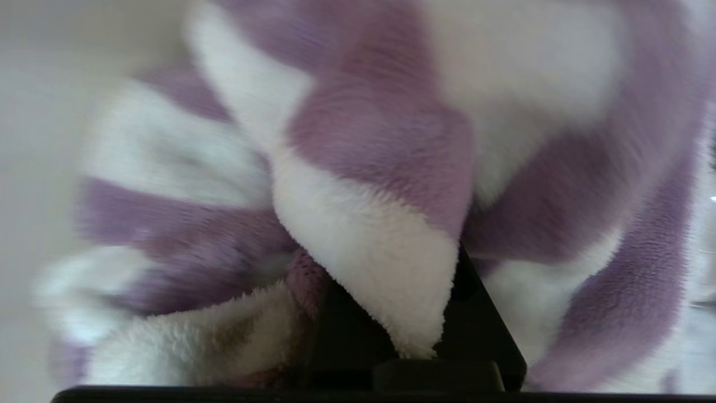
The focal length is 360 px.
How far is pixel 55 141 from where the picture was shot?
13.3 centimetres

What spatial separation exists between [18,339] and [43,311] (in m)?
0.01

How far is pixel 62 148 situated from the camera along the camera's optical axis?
0.13 metres

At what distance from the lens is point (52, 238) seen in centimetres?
13.8

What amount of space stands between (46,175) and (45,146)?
0.01m

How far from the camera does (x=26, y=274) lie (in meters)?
0.14

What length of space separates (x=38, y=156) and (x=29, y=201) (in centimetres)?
1.7

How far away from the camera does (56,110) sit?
0.13 metres

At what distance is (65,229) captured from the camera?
0.456ft

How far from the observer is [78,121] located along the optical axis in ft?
0.44

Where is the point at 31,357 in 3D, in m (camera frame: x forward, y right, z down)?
(0.136, -0.122, 0.057)

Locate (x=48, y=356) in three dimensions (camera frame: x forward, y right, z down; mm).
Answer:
(139, -118, 57)

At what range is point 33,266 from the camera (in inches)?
5.37

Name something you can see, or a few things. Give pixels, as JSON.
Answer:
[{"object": "towel", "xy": [381, 129]}]
